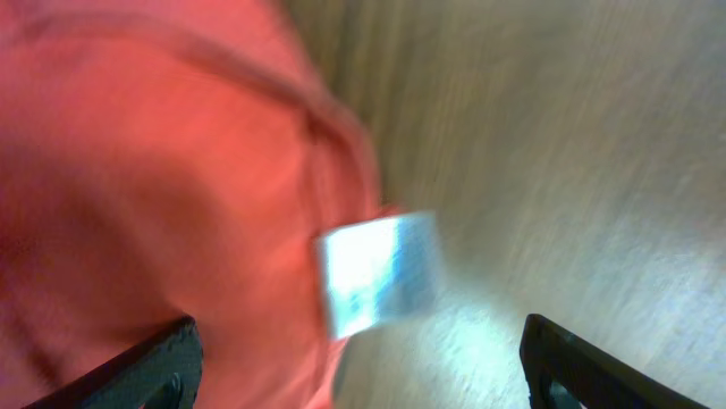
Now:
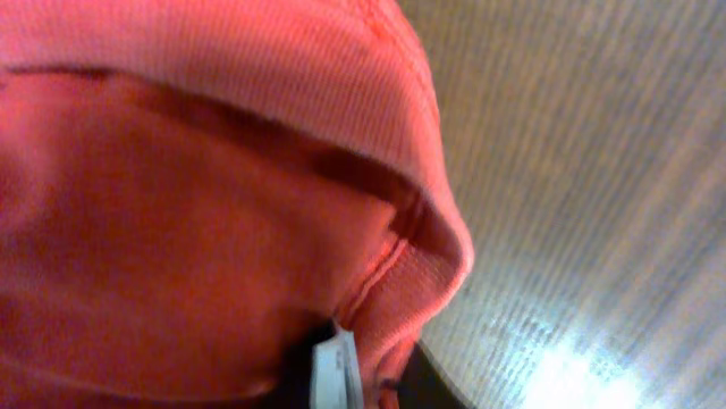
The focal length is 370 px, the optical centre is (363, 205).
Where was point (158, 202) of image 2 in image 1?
out of view
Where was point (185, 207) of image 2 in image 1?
out of view
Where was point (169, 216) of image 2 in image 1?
out of view
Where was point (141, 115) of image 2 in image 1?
out of view
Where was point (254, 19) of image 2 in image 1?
out of view
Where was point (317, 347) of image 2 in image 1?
on the gripper
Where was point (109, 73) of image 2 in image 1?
out of view
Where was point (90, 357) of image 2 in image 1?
out of view
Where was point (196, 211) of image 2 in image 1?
out of view
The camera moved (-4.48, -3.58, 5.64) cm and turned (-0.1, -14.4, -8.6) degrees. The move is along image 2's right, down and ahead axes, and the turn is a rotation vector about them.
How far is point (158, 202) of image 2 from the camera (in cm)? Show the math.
Match in image 1: out of view, so can't triangulate
Estimated depth ≈ 7.5 cm
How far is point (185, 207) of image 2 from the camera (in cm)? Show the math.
Match in image 1: out of view, so can't triangulate
Estimated depth ≈ 7.5 cm
